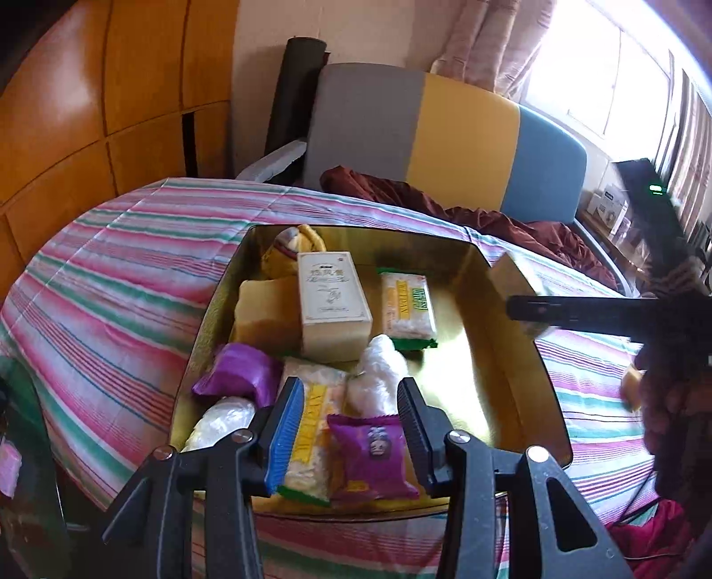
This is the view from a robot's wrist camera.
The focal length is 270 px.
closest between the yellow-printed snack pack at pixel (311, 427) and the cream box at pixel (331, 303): the yellow-printed snack pack
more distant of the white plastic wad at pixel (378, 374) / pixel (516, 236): pixel (516, 236)
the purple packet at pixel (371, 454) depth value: 0.15 metres
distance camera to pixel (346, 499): 0.14 metres
